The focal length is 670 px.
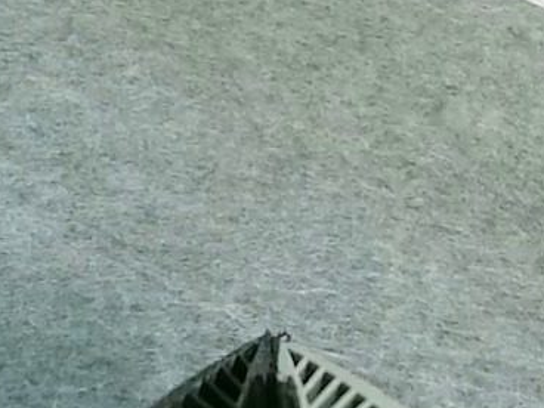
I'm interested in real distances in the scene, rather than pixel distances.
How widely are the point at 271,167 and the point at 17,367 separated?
0.399 ft

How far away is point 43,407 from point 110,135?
11.4 cm

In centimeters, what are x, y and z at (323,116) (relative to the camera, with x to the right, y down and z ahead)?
(2.3, -3.9, 29.9)

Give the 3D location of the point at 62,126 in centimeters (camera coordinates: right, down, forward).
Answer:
(-7.9, -2.9, 26.4)

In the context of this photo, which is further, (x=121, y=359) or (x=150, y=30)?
(x=150, y=30)

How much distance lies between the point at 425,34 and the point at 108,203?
0.672 feet

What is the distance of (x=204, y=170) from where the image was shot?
0.862ft

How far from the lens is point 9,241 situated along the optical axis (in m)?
0.224

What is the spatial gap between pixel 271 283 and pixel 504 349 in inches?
3.42

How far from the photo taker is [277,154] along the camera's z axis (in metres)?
0.276

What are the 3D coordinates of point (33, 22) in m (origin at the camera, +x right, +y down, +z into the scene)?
(-0.102, -0.077, 0.302)

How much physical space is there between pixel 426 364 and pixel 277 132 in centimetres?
11.8

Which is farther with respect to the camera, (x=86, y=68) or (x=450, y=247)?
(x=86, y=68)

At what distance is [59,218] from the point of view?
234 mm

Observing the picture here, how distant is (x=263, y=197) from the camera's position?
259 millimetres

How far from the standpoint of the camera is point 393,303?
236mm

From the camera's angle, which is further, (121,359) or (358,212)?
(358,212)

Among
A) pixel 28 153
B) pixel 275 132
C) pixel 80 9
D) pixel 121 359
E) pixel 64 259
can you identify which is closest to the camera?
pixel 121 359

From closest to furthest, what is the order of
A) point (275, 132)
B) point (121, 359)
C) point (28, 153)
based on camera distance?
point (121, 359)
point (28, 153)
point (275, 132)

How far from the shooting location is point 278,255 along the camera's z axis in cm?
24.1

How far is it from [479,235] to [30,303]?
17.0 centimetres

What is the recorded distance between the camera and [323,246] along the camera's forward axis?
24.8 cm

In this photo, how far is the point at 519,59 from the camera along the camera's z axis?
0.365m
